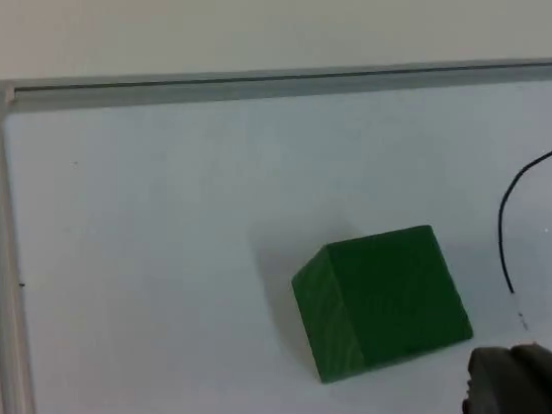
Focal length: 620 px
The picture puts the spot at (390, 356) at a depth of 230 mm.
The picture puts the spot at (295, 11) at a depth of 374 mm.
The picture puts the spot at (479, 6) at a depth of 421 mm.
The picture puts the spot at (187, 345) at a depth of 265 mm.
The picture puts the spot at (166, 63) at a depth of 330 mm.
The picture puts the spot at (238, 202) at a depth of 303 mm.
